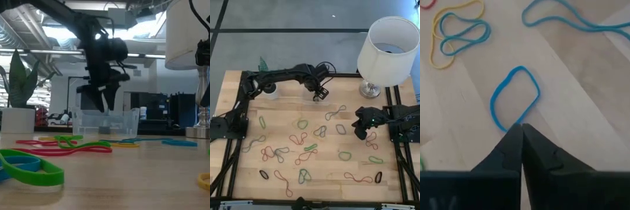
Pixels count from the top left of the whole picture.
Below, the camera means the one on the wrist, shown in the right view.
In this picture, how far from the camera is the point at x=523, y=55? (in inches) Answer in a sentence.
The camera is separated from the point at x=523, y=55 by 8.2 inches.
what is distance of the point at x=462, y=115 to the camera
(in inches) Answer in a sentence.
In this image, the depth of the point at x=462, y=115 is roughly 8.1 inches.
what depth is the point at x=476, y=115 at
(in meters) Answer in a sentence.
The estimated depth of the point at x=476, y=115 from the camera is 0.202 meters.
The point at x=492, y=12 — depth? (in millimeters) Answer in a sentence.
From the lens, the point at x=492, y=12 is about 233 millimeters away.
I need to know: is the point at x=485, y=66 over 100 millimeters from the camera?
Yes
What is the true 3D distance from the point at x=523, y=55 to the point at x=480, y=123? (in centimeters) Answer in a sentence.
Taking depth into account, the point at x=523, y=55 and the point at x=480, y=123 are 8.8 centimeters apart.
